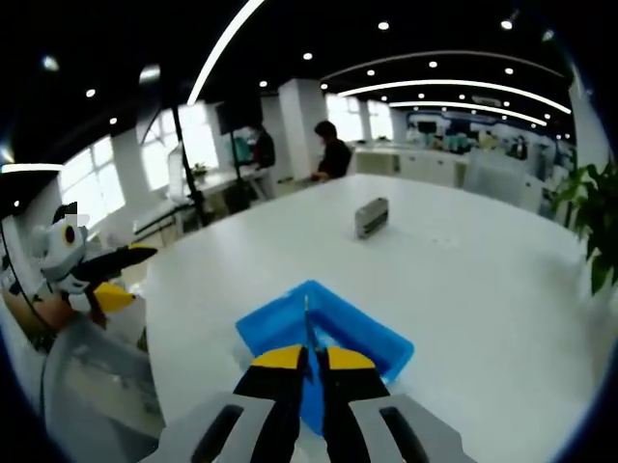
How far does the camera sit from the point at (246,143)?
=> I'd say 5.1 feet.
Which is nearer to us in this shot, the container at pixel (338,328) or the point at (372,77)?
=> The container at pixel (338,328) is nearer the lens.
How big is the depth gap between the point at (228,124) and the point at (407,193)?
=> The point at (228,124) sits 2.2 feet further back.
What's the camera depth reading for the point at (302,84)?
=> Roughly 9.6 feet.
Which is nearer to us in this shot, the point at (266,263) or the point at (258,153)?
=> It's the point at (266,263).
Tell me the distance between the container at pixel (338,328) and the point at (372,77).
=> roughly 16.9 feet
Estimate how far the point at (407,193) lies from the point at (302,84) in the physical scene.
=> Looks like 11.8 feet.
How far apart, point to point, are the point at (246,143) and the point at (228,124)?
=> 0.8 feet
